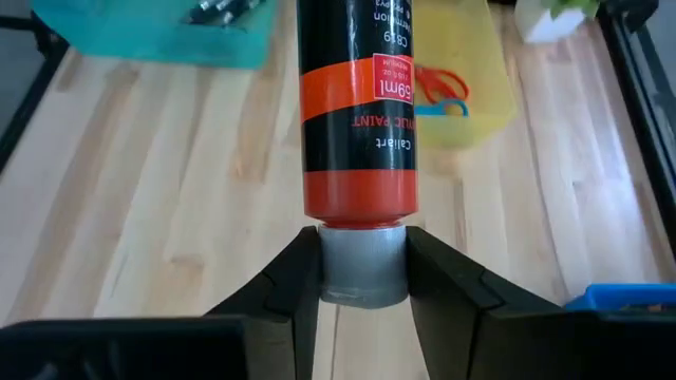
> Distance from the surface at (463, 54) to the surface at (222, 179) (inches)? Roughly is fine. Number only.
14
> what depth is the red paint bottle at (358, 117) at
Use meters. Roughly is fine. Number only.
0.09
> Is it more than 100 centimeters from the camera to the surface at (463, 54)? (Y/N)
N.
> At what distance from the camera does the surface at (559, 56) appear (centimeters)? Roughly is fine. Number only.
48
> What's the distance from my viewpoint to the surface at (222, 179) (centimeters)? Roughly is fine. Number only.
37
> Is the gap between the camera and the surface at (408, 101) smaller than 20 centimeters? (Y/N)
Y.
